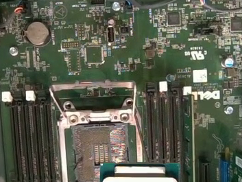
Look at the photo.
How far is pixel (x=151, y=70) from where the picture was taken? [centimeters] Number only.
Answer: 25.2
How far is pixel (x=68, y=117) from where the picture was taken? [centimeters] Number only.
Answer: 24.7
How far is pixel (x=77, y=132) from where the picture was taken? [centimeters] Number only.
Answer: 25.1
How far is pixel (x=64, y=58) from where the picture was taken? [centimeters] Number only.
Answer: 25.0
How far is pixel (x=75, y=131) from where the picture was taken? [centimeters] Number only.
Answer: 25.1
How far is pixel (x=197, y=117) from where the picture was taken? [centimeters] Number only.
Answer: 25.5
